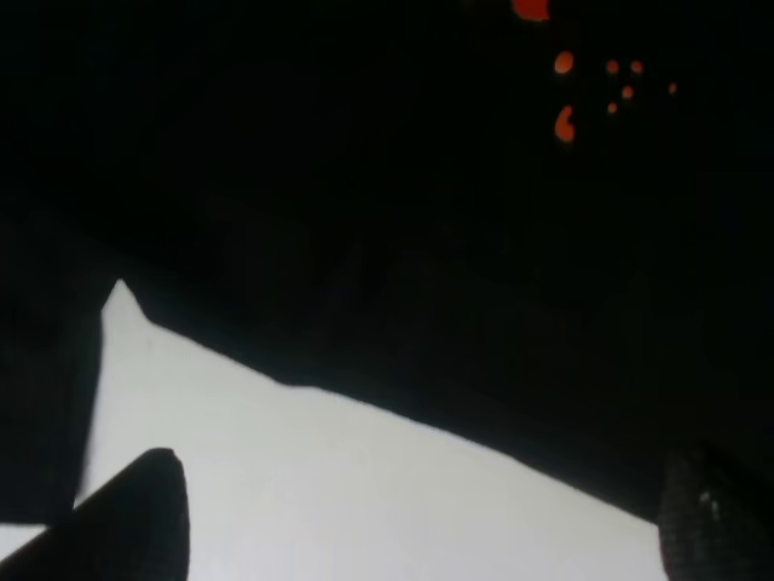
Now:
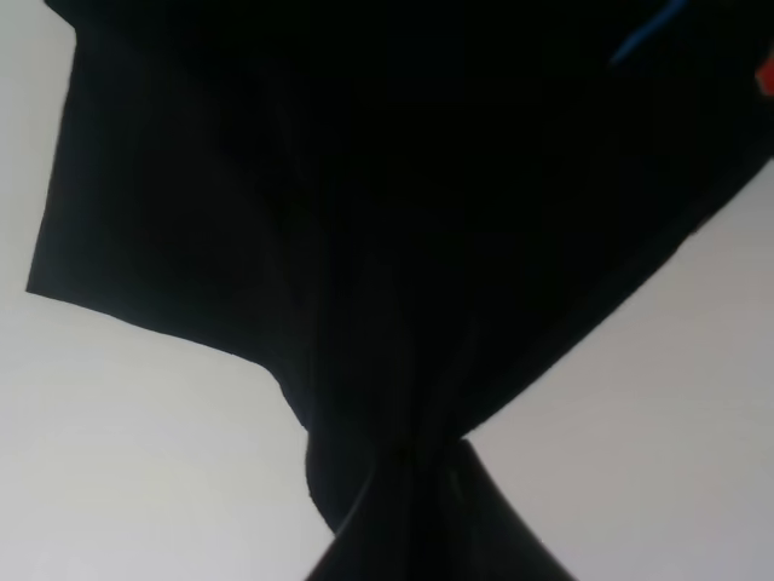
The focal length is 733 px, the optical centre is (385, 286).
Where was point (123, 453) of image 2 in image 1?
out of view
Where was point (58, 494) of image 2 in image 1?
out of view
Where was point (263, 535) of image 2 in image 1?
out of view
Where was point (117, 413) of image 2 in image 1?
out of view
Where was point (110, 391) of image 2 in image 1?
out of view
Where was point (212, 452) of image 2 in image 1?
out of view
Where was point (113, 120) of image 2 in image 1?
out of view
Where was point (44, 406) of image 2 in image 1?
out of view
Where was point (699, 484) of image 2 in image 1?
out of view
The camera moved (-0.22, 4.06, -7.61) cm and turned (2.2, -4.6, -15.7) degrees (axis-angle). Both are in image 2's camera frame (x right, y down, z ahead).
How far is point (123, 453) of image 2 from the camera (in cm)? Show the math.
In image 1: out of view, so can't triangulate
Depth by eye ≈ 31.6 cm
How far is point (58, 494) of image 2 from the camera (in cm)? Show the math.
In image 1: out of view, so can't triangulate
Depth by eye ≈ 32.3 cm
